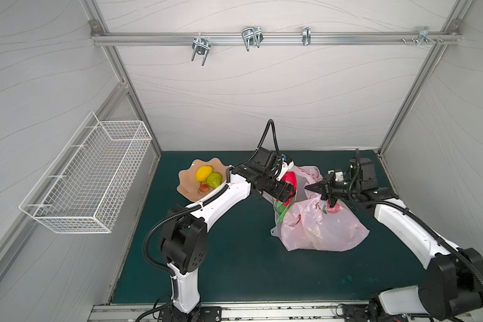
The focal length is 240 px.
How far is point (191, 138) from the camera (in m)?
1.229
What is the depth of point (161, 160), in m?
1.232
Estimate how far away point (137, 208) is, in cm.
108.0
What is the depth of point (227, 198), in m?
0.571
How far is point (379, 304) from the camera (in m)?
0.661
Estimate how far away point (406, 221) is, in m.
0.529
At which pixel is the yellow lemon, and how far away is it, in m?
(201, 174), 1.084 m
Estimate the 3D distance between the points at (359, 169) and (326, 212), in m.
0.206
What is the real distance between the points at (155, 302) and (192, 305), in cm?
20.2
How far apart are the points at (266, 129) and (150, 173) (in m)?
0.767
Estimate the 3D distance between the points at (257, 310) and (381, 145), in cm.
101.4
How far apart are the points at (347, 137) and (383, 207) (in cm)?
71.2
